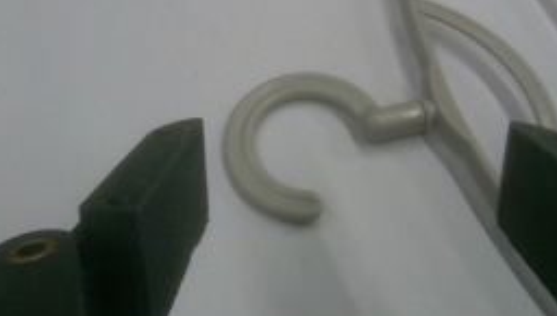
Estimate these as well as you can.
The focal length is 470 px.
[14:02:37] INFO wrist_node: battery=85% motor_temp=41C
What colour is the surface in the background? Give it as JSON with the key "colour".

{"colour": "white"}

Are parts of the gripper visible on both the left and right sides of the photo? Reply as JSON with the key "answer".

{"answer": "yes"}

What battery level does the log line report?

The log line reports a battery level of 85%.

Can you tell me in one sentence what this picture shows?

A greyish plastic clothes hanger with a curved hook lies on a pale surface, with the dark jaws of a gripper on either side.

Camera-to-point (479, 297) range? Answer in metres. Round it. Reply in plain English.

Close to 0.16 metres.

